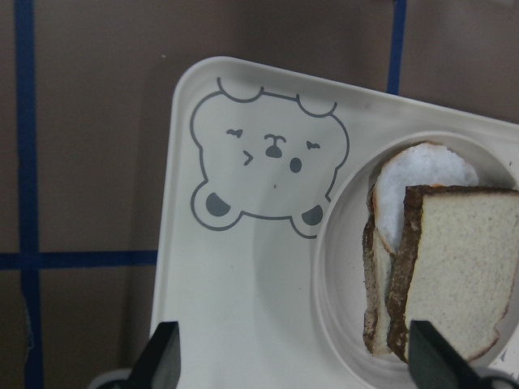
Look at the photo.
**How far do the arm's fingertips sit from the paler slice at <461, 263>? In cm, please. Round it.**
roughly 16cm

